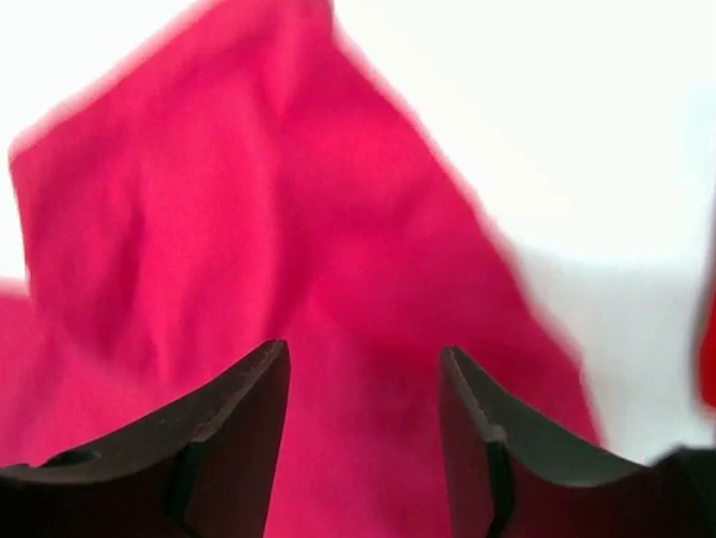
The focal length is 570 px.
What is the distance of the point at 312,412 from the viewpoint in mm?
231

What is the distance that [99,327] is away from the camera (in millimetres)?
240

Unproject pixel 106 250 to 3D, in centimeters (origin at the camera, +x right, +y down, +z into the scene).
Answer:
(-10.0, -0.7, 23.2)

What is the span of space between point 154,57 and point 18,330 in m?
0.128

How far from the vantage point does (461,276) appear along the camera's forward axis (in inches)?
8.37

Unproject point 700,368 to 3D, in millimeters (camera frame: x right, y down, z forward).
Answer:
(123, 36, 195)

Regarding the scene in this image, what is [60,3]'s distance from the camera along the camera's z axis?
0.773 feet

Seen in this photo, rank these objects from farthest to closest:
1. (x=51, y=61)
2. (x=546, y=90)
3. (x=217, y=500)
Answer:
(x=51, y=61)
(x=546, y=90)
(x=217, y=500)

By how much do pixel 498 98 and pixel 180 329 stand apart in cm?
15.4

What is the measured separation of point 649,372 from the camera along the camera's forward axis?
0.205 m

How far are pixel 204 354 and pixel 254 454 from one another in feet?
0.427

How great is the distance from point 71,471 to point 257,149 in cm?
16.9

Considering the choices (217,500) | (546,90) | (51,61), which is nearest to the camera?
(217,500)

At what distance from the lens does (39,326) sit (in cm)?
24.4

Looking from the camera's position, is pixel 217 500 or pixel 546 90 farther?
pixel 546 90

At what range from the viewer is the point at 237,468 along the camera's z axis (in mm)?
100

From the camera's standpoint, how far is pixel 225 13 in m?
0.221

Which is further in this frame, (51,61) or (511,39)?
(51,61)

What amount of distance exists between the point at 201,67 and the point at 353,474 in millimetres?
171

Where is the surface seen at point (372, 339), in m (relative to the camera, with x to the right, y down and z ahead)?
(0.006, 0.028, 0.222)

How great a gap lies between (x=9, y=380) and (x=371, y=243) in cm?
17.2

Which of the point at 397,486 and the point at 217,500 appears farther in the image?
the point at 397,486

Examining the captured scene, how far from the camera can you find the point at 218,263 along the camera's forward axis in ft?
0.741
